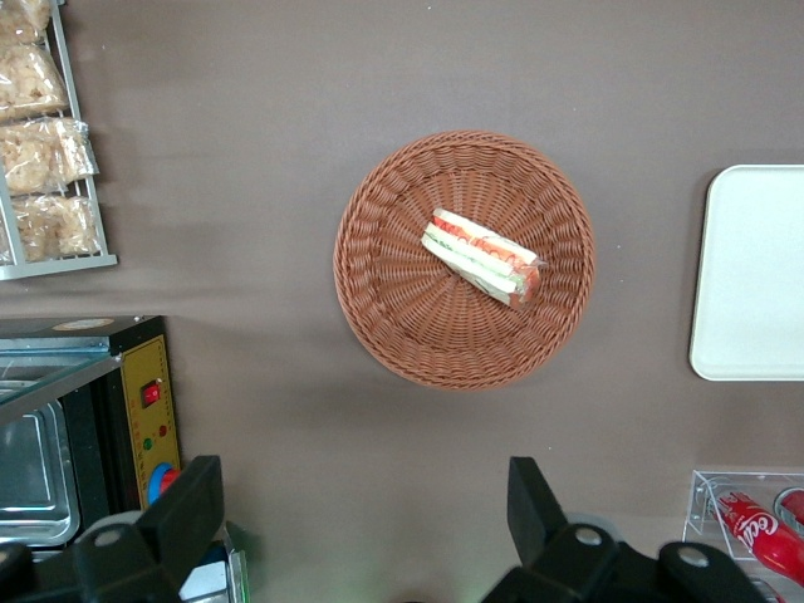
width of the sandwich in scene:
0.061m.
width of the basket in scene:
0.298m.
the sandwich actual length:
0.148m.
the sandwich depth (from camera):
0.531m.
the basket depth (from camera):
0.602m.
